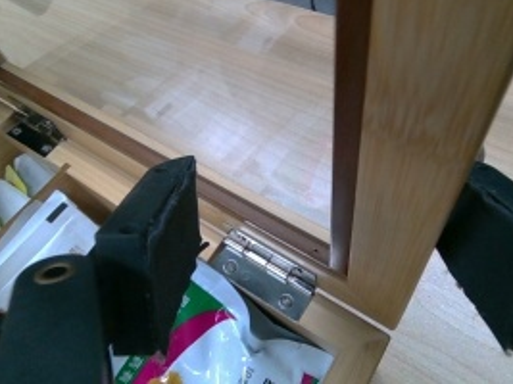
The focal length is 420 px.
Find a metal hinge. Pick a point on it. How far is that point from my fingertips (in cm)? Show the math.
Where the fingertips would meet: at (312, 185), depth ≈ 11.2 cm
Metal hinge: at (262, 273), depth ≈ 14.5 cm
Ahead = object depth − fingertip depth = 14.5 − 11.2 = 3.3 cm
Right of the fingertips ≈ -1.5 cm
Down from the fingertips ≈ 3.3 cm
Straight-line distance = √(ahead² + right² + down²) = √(3.3² + (-1.5)² + 3.3²) = 4.9 cm
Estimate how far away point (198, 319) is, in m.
0.15
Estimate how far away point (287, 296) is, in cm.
14.0
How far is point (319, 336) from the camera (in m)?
0.13
